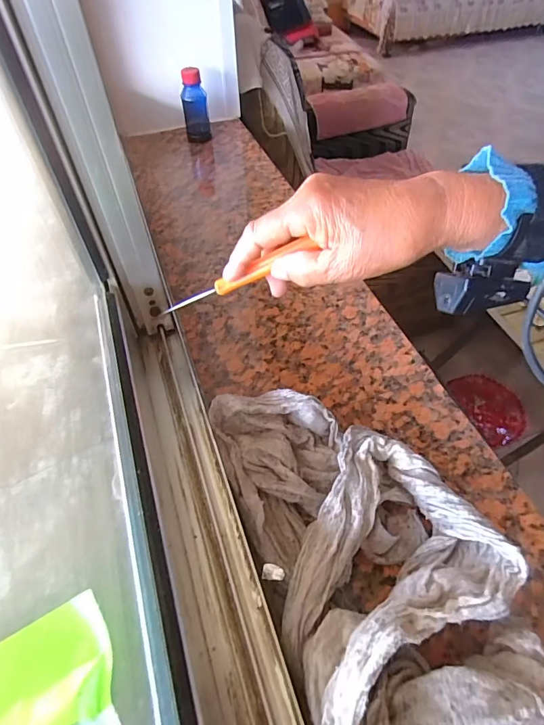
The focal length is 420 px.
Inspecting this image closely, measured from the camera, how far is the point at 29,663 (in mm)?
241

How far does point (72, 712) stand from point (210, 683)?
74 mm

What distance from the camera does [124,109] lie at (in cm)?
70.0

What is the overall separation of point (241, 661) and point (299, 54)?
265.8 centimetres

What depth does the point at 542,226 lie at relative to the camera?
0.889ft

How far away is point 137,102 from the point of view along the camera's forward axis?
27.73 inches

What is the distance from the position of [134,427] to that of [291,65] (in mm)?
864

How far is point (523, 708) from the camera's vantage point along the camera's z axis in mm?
213

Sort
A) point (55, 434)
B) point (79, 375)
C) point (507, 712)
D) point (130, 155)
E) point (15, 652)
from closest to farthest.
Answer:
point (507, 712) → point (15, 652) → point (55, 434) → point (79, 375) → point (130, 155)

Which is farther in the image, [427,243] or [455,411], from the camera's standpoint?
[455,411]

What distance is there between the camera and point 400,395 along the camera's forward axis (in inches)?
14.91

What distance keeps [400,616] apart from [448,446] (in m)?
0.17

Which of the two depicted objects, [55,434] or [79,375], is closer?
[55,434]

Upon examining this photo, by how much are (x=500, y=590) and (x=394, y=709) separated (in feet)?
0.28

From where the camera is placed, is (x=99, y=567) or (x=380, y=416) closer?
(x=99, y=567)

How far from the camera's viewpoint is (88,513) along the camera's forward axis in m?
0.31

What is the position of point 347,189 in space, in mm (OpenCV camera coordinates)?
(47, -108, 262)

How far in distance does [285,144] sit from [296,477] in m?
0.83

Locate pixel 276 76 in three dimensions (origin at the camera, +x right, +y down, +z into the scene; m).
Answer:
(0.009, -0.564, 0.826)

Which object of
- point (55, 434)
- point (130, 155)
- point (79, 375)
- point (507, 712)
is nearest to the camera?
point (507, 712)

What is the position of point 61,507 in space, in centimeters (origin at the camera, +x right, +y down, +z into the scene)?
(-15.9, 11.0, 31.7)

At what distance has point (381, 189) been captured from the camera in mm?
264

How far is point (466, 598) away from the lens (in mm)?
237
